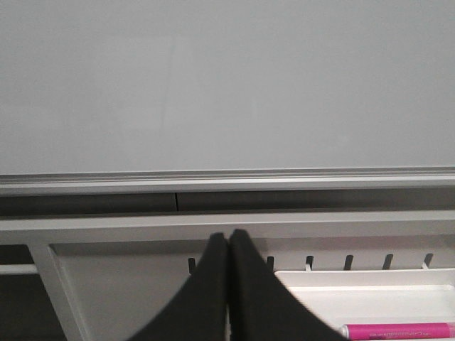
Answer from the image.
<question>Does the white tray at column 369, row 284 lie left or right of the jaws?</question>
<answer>right</answer>
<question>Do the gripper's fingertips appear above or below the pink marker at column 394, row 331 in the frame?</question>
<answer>above</answer>
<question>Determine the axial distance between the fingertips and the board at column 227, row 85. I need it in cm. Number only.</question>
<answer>16.2</answer>
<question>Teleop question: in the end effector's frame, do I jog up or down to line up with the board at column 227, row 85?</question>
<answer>up</answer>
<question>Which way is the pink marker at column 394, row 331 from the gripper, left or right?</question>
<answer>right</answer>
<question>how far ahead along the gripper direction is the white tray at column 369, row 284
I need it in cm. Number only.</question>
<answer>20.3</answer>
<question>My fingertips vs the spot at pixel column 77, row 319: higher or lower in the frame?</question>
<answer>higher</answer>
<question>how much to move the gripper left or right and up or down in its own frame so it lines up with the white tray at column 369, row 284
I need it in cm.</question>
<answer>right: 15.0 and down: 18.1</answer>
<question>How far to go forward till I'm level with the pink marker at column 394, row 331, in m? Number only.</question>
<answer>0.152</answer>
